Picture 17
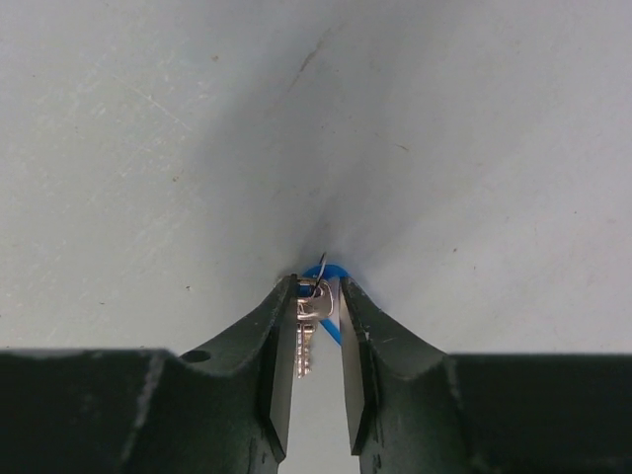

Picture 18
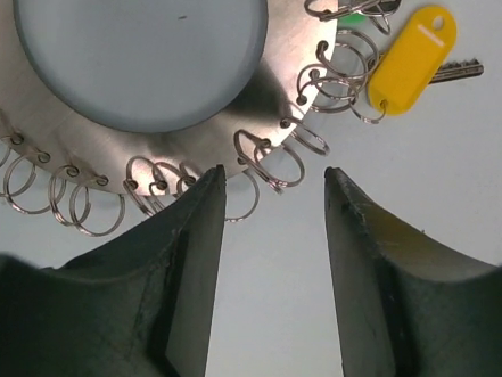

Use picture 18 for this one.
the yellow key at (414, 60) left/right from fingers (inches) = right 2.2
